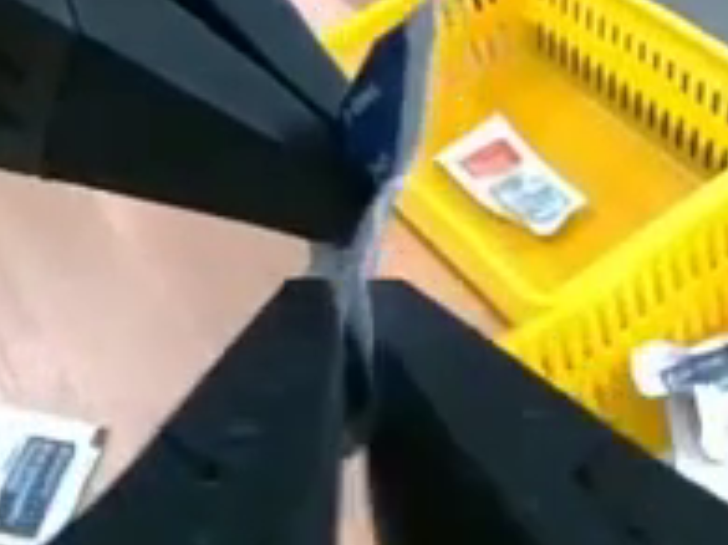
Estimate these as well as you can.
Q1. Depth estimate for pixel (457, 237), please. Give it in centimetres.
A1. ~41.0 cm

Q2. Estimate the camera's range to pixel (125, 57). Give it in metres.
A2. ~0.123 m

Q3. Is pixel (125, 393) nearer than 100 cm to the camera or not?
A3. yes

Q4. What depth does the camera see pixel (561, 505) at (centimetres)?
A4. ~6.8 cm

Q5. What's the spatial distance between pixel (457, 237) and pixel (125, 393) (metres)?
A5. ~0.133 m

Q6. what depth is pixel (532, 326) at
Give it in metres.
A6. ~0.357 m

